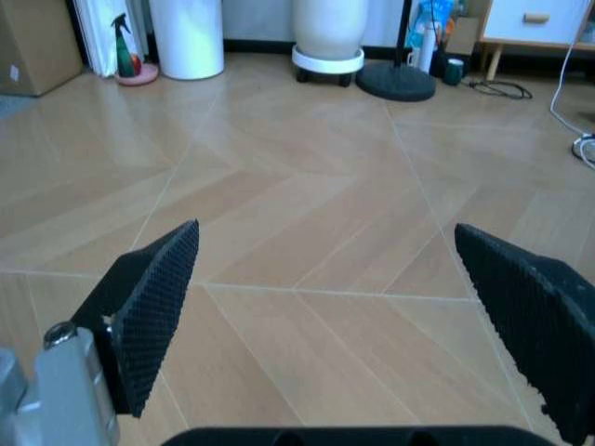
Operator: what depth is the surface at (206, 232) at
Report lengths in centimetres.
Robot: 79.9
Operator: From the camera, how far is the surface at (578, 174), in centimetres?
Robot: 108.8
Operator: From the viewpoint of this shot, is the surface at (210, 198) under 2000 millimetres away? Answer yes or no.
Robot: yes
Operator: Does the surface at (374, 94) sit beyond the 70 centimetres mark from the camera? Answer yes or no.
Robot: yes
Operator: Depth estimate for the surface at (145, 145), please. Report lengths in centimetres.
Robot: 110.6
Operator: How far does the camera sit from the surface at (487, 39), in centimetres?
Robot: 165.0
